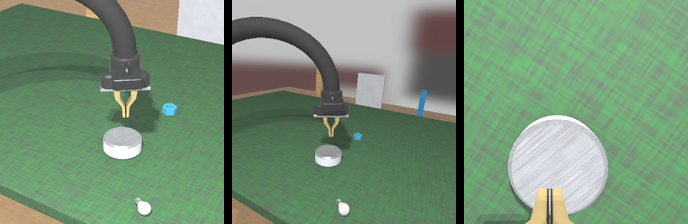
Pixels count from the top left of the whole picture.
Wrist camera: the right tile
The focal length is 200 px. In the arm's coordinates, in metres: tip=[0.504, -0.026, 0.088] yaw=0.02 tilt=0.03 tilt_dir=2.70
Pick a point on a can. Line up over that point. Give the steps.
Can: pixel (558, 162)
Spot straight below the gripper: (551, 162)
Error right in the image ≈ 0.005 m
Error up in the image ≈ 0.001 m
Image right, in the arm's axes = (cos(yaw), sin(yaw)) = (cos(0.02), sin(0.02)) = (1.000, 0.020)
Image up, in the arm's axes = (-sin(yaw), cos(yaw)) = (-0.020, 1.000)
Move = error right × image right + error up × image up = 0.005 × (1.000, 0.020) + 0.001 × (-0.020, 1.000) = (0.005, 0.001) m
New position = tip + move = (0.504, -0.026) + (0.005, 0.001) = (0.509, -0.025) m
Length of the move = √(0.005² + 0.001²) = 0.005 m
Lined up to begin with (within 0.02 m)? 0.005 < 0.02, so yes
